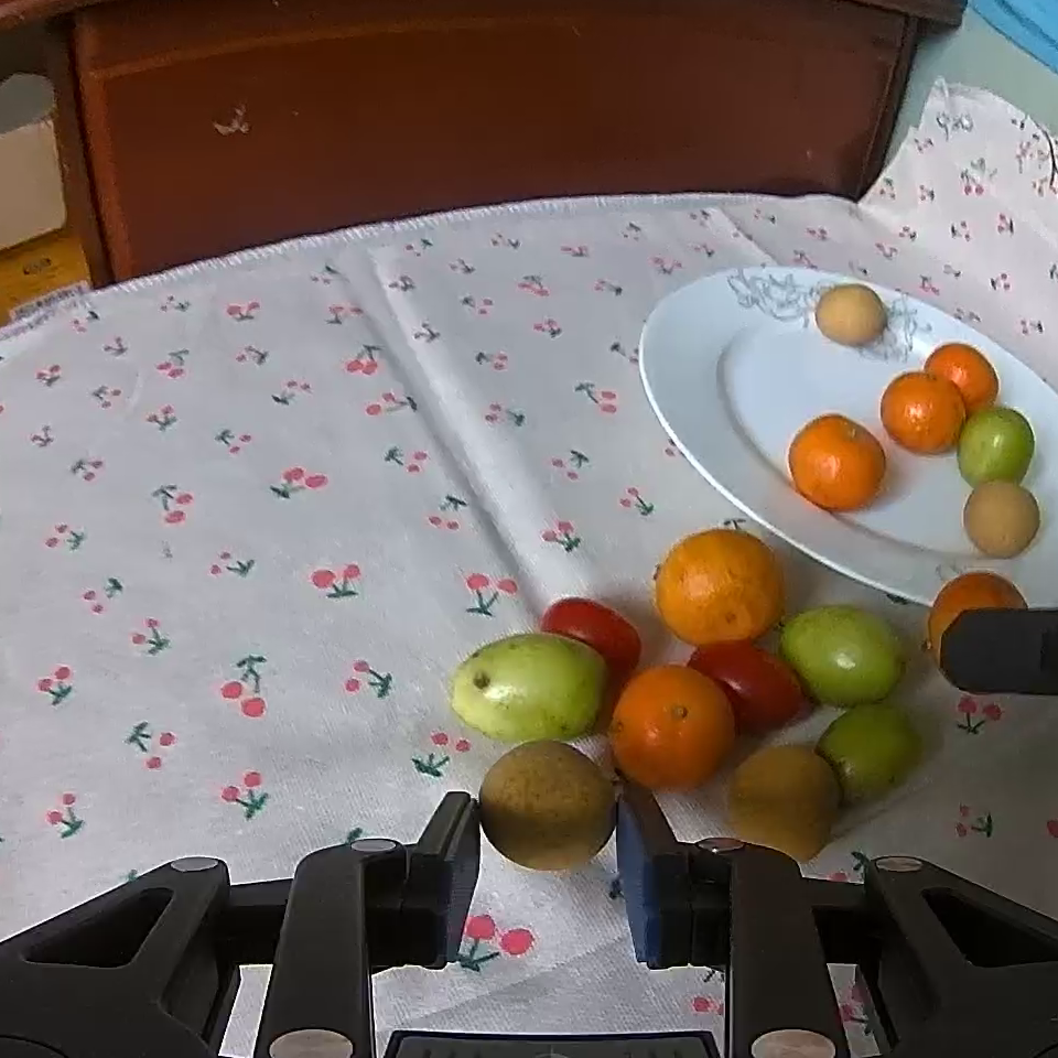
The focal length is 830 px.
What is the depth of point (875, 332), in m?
0.323
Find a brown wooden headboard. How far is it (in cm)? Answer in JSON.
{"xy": [476, 82], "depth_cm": 31.5}
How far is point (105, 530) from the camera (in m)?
0.232
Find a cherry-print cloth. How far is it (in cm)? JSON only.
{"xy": [166, 511], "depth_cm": 24.0}
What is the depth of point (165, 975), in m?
0.067
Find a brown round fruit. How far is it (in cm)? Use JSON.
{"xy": [547, 802], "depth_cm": 14.3}
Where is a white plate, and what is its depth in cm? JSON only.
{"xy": [697, 369], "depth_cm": 29.3}
